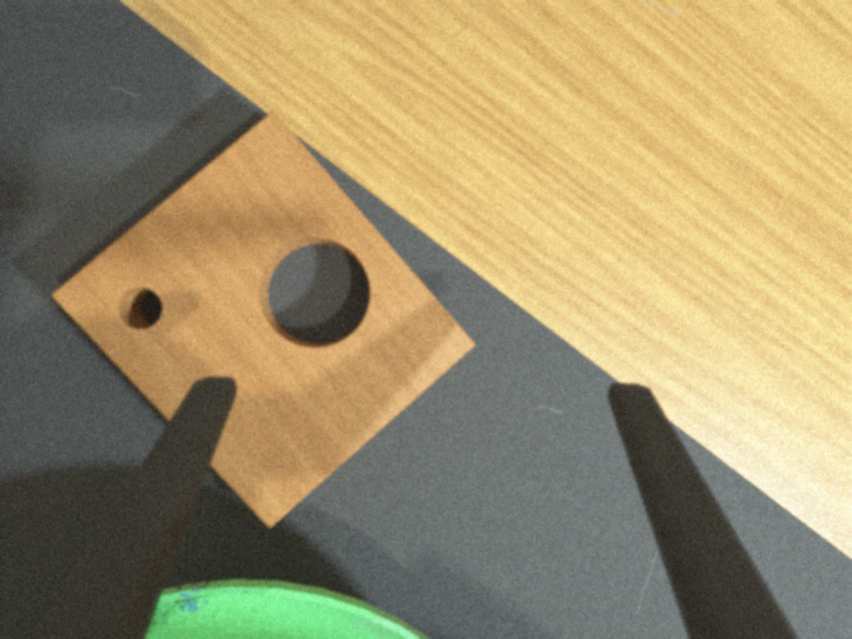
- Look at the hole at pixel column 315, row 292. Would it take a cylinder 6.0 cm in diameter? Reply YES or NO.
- NO.
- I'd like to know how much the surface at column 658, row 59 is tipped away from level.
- About 0°.
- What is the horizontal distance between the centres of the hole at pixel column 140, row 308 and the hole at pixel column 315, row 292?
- About 4.4 cm.
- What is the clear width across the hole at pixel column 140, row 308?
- About 1.1 cm.
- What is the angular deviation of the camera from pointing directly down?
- About 6°.
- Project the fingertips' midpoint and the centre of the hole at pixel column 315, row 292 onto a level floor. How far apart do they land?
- About 2.9 cm.
